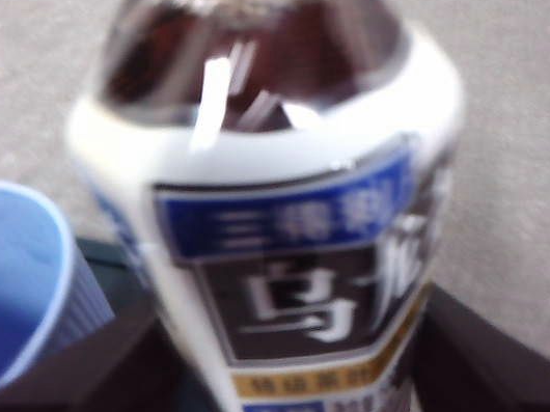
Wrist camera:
Suppose a sound pulse were emitted from the camera. Which would it hit later, the bottle near [264, 126] or the cup near [29, 297]?
[a] the cup
[b] the bottle
[a] the cup
If the cup near [29, 297] and the bottle near [264, 126] were packed into a tray keeping their left-to-right order from the photo, which end would the bottle near [264, 126] go in, left or right?
[a] left
[b] right
[b] right
If the bottle near [264, 126] were nudged slightly to the right in the image, would the gap between it and the cup near [29, 297] in the photo shrink?
[a] no
[b] yes
[a] no
